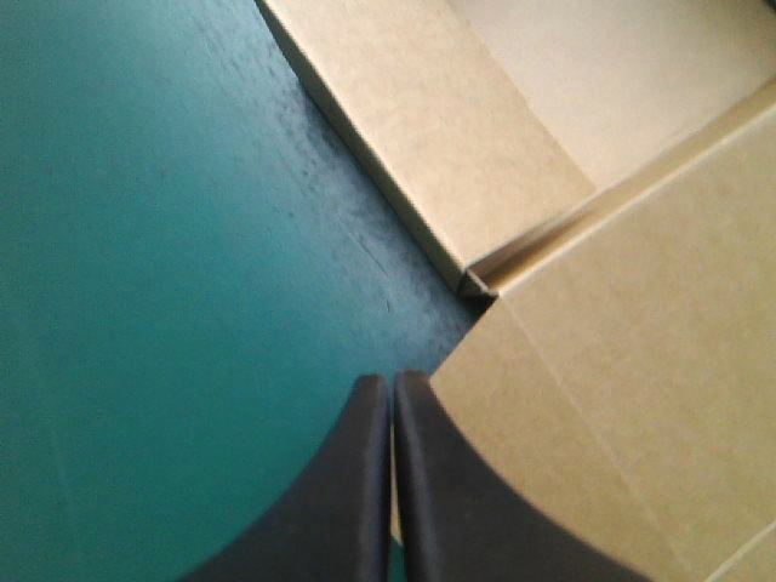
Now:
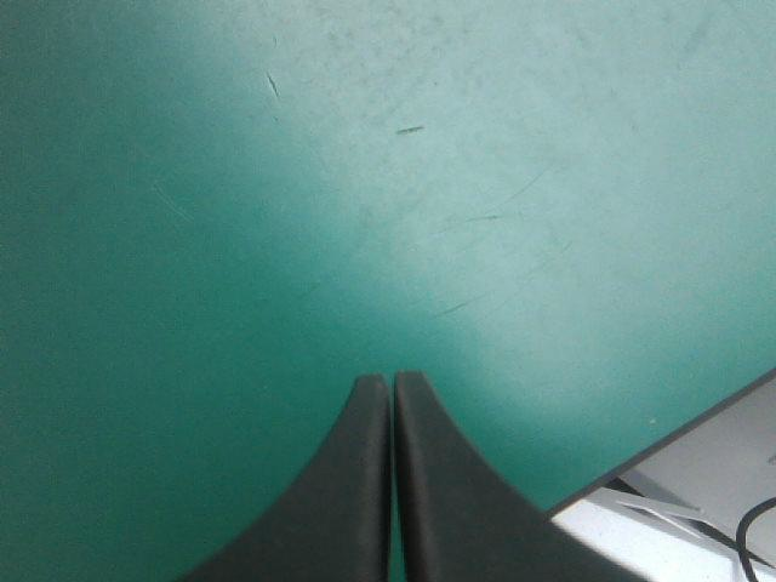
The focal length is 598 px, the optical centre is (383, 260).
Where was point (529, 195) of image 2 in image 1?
hidden
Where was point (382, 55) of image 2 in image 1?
hidden
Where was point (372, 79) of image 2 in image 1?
hidden
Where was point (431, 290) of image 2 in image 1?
hidden
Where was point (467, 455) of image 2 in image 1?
on the gripper
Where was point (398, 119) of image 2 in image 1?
hidden
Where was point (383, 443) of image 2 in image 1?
on the gripper
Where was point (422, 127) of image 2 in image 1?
hidden
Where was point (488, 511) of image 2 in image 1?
on the gripper
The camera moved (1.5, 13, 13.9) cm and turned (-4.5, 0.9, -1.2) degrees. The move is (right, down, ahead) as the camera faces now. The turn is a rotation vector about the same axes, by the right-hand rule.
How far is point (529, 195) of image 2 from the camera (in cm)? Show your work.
Same point in image 1: hidden, so can't triangulate
Estimated depth ~ 20.6 cm
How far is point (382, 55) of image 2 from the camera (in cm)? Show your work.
Same point in image 1: hidden, so can't triangulate
Estimated depth ~ 21.3 cm
